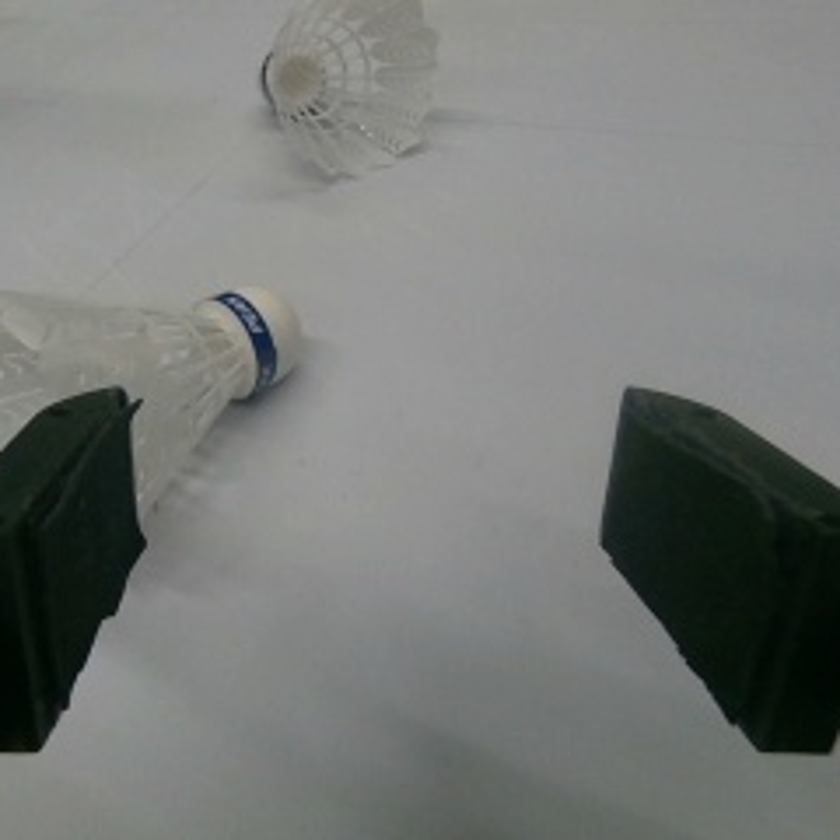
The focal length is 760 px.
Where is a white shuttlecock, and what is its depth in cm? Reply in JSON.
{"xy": [351, 64], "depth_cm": 28.1}
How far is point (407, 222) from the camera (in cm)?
24.3
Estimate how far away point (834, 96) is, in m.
0.264
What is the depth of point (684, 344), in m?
0.188
